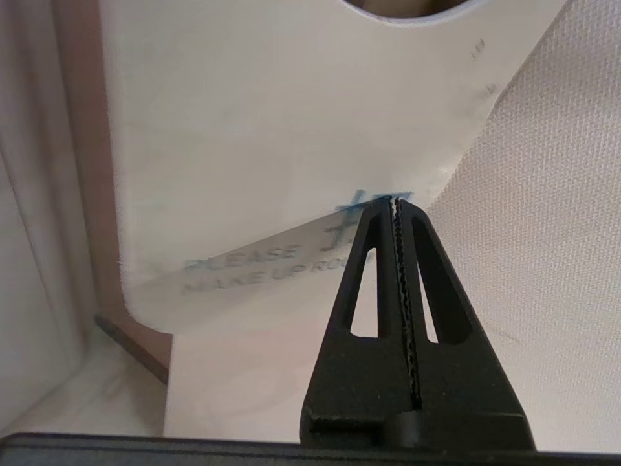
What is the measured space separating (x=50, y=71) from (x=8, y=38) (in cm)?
5.4

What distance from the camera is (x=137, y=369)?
3.081 ft

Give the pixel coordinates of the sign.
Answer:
(247, 149)

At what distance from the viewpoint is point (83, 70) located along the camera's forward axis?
1.588ft

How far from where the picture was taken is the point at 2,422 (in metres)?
0.793

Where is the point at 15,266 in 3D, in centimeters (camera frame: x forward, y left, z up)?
(60.5, 39.9, -4.6)

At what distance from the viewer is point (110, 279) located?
78.0 cm

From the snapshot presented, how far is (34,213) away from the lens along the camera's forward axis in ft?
1.914

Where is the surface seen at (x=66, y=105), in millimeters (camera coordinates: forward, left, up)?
(526, 289, 152)

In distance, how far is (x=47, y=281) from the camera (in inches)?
26.78

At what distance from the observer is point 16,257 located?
59.8cm

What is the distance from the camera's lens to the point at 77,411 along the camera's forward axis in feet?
2.879

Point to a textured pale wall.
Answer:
(616, 245)

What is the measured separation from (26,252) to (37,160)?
5.72 inches
